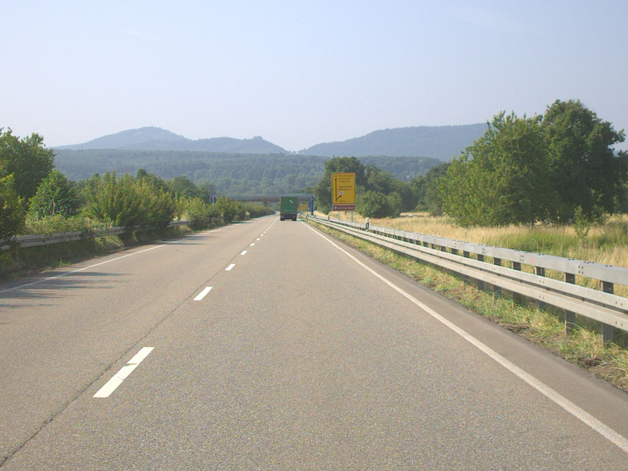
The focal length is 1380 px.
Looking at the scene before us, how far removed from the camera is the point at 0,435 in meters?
9.19

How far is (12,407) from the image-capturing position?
1041 cm

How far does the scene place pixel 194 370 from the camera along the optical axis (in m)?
13.0

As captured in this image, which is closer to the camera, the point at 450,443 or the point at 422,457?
the point at 422,457

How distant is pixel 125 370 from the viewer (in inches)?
506

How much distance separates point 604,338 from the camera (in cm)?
1579

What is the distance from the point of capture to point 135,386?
1172 centimetres

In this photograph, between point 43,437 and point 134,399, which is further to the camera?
point 134,399

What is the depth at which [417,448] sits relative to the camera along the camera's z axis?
902cm

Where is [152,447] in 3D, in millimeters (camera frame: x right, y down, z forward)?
(-1031, 1339, 8800)

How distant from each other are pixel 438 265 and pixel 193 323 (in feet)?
55.1

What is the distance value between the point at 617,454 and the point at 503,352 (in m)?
6.16

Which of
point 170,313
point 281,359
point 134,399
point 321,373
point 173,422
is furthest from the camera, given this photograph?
point 170,313

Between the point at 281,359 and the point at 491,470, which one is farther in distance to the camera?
the point at 281,359

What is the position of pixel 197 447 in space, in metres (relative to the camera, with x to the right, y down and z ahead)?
(-0.75, 1.35, 8.87)

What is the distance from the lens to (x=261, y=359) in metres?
14.0

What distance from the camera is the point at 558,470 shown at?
827 centimetres

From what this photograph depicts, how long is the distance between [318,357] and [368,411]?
3.81 meters

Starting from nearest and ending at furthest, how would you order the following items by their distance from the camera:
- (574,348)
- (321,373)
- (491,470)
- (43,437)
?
(491,470), (43,437), (321,373), (574,348)

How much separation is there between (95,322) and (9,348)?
3390mm

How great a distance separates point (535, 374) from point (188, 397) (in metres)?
3.59

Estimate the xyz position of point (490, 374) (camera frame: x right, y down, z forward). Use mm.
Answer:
(1663, 1297, 13045)

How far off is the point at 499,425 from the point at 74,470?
3359 millimetres
